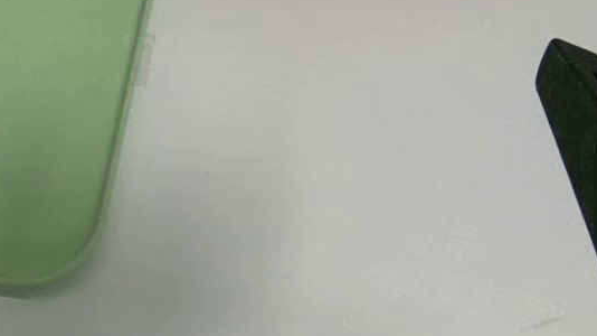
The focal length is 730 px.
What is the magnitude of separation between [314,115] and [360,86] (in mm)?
29

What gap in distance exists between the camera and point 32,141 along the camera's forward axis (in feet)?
1.11

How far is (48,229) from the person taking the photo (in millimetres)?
323

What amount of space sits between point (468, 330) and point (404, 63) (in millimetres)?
133

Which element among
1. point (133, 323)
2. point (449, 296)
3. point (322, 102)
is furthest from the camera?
point (322, 102)

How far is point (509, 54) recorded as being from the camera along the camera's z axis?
0.39 meters

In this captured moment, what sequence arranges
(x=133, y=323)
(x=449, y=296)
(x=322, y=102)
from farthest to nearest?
(x=322, y=102), (x=449, y=296), (x=133, y=323)

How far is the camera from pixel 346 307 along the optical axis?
331 mm

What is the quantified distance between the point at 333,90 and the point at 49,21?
15.1cm

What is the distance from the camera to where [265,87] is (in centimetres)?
36.5

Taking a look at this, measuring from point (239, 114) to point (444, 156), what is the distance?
0.10 meters

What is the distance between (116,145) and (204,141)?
1.67 inches

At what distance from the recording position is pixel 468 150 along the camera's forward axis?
36.7 centimetres

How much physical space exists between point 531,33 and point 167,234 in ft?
0.72

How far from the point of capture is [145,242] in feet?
1.08

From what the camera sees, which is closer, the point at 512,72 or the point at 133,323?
the point at 133,323

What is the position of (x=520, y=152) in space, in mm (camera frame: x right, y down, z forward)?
(106, -8, 370)

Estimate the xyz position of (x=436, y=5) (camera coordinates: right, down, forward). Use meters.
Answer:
(0.073, -0.088, 0.396)

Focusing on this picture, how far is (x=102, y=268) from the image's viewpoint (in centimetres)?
32.2

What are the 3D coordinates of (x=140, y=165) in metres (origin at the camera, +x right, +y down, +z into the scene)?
(-0.076, -0.001, 0.342)

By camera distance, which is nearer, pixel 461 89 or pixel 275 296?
pixel 275 296

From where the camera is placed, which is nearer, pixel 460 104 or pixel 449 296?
pixel 449 296

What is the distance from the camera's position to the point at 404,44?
1.263 ft
